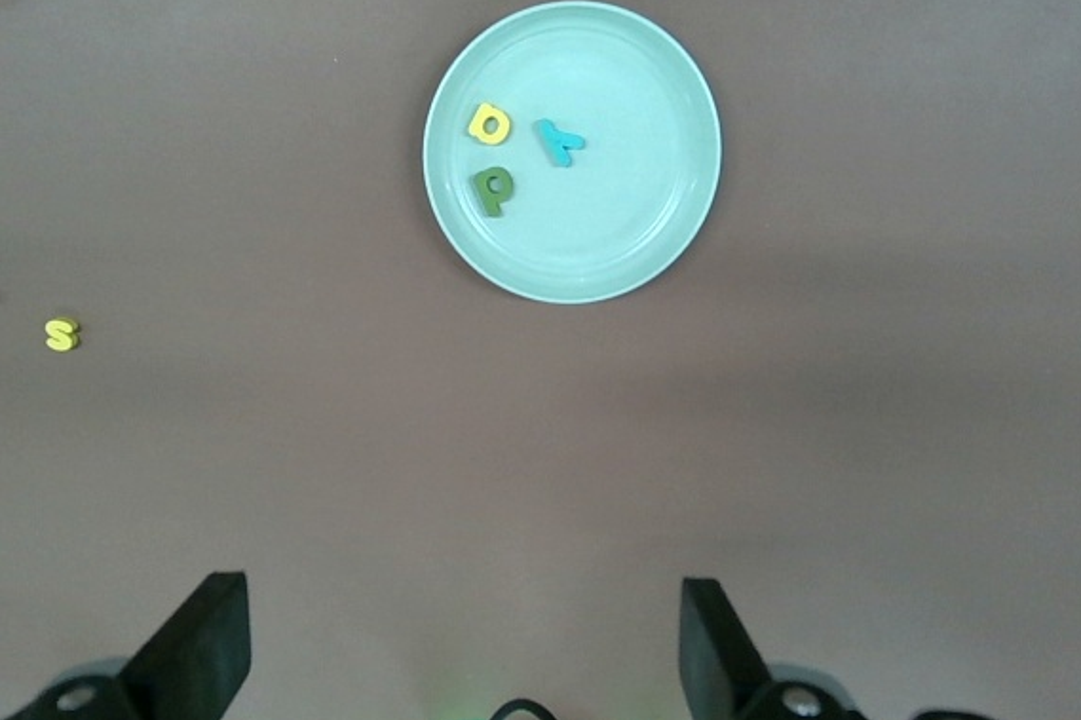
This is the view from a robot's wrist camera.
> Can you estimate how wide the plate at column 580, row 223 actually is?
about 19.8 cm
